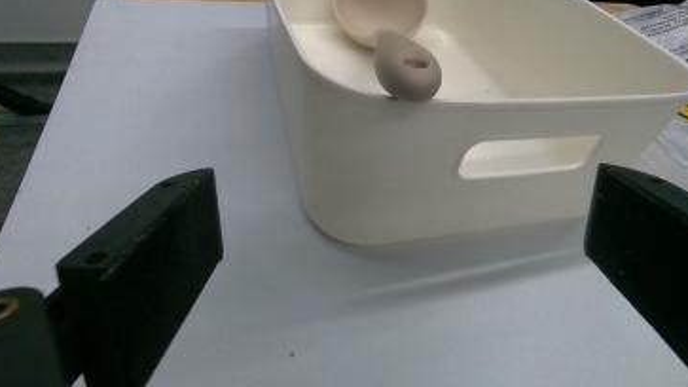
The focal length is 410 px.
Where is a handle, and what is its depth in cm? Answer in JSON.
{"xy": [406, 63], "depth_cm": 13.6}
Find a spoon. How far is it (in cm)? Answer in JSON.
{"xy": [378, 6], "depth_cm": 39.3}
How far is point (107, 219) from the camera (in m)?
0.200
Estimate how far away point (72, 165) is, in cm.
22.2
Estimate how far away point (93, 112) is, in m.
0.256
